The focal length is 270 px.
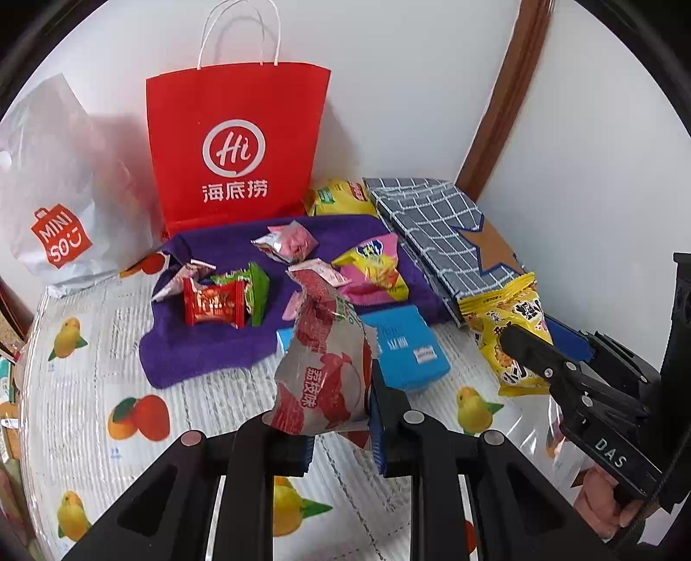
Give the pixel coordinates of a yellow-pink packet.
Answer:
(376, 268)

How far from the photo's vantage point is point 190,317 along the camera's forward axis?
0.263 m

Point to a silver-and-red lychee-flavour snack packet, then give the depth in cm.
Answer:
(322, 371), 7.6 cm

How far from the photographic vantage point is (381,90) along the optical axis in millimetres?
368

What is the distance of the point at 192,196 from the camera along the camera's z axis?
1.012 ft

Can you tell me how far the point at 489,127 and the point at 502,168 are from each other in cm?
10.9

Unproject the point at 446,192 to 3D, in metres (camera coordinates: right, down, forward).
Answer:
(0.225, -0.230, 0.499)

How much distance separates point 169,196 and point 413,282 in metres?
0.362

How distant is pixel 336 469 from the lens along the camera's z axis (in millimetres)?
210

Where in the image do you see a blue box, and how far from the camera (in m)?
[406, 350], 0.243 m

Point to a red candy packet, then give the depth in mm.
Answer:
[214,307], 263 mm

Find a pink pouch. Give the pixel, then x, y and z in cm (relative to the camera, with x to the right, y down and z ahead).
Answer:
(287, 242), at (-6.8, -7.4, 32.9)

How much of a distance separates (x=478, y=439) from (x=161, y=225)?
46.6cm

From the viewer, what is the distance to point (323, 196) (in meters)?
0.430

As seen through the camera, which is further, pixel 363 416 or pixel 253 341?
pixel 253 341

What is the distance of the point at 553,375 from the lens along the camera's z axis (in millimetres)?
96

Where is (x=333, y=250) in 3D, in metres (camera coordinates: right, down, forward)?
(-0.012, -0.077, 0.406)

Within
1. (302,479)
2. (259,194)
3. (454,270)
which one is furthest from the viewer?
(454,270)

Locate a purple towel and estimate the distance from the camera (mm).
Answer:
(207, 345), 231 mm

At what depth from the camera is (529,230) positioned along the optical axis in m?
0.500

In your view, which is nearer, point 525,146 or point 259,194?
point 259,194

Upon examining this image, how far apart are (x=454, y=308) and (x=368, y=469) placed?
246 mm

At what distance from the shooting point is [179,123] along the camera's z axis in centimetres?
21.9
